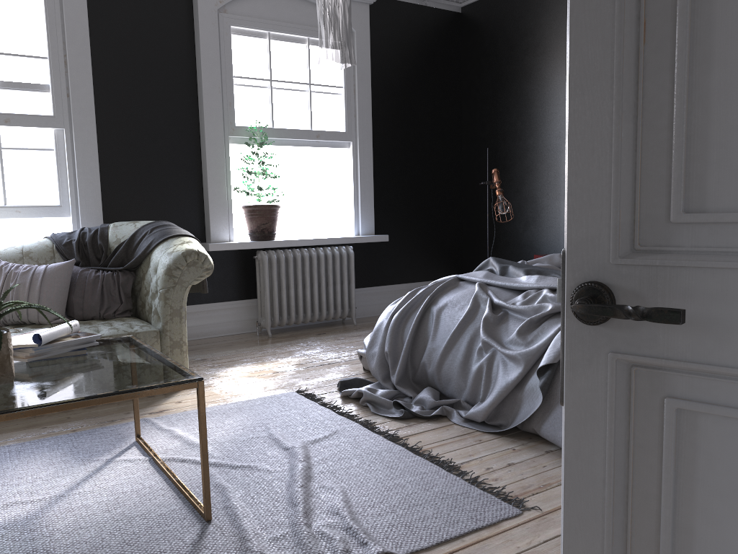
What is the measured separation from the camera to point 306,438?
3.31 metres

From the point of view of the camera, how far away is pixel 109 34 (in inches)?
215

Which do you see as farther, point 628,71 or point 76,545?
point 76,545

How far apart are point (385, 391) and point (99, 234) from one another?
8.48 ft

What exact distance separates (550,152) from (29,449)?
541 cm

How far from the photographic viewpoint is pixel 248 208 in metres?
6.04

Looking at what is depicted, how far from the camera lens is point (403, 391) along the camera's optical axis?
3844 millimetres

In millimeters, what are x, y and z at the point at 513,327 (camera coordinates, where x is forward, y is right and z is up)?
(3502, 792, -208)

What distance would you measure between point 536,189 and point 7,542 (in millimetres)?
5805

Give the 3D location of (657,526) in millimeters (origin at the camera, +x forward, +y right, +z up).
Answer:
(1125, 508, -416)

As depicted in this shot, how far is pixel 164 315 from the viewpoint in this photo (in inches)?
168

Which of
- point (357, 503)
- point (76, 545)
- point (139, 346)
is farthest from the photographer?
point (139, 346)

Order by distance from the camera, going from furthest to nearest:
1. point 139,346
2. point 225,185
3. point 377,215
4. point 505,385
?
point 377,215, point 225,185, point 505,385, point 139,346

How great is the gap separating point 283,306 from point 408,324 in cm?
230

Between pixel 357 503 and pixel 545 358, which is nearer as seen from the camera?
pixel 357 503

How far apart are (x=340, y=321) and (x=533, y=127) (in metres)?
2.91

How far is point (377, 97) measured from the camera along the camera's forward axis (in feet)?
22.9

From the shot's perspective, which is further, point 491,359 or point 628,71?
point 491,359

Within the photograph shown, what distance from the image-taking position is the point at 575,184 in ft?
3.73

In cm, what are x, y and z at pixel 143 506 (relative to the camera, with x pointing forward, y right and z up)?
(258, -91, -87)

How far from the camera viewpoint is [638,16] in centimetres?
106

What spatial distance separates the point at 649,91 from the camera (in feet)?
3.47

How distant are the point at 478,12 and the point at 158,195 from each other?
13.7ft
